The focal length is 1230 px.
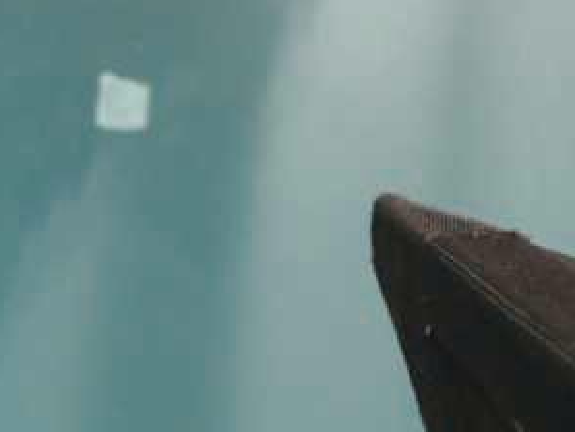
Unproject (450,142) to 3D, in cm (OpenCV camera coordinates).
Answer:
(4.1, -1.8, 31.0)

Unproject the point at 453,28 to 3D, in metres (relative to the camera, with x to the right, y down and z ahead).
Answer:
(0.042, -0.047, 0.310)

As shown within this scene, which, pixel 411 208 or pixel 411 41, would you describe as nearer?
pixel 411 208

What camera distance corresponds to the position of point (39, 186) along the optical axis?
0.941 ft

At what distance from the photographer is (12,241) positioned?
28.2cm

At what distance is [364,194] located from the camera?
0.305 meters

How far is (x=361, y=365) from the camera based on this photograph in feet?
0.964

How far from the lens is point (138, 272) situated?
28.7cm

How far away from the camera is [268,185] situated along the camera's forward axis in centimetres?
29.9

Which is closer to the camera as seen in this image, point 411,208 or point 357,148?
point 411,208

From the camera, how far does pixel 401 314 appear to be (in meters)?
0.156

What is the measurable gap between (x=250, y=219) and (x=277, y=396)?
0.138 feet

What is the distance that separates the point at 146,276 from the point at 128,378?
24 mm

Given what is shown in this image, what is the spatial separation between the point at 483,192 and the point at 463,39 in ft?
0.127

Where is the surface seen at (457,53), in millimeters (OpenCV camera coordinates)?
(43, -41, 310)

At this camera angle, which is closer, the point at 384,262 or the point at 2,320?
the point at 384,262

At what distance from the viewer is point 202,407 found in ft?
0.925

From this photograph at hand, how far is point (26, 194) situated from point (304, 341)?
74 millimetres

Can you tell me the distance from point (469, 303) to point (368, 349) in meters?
0.169

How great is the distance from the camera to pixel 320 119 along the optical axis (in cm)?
30.5

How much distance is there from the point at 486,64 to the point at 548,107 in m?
0.019
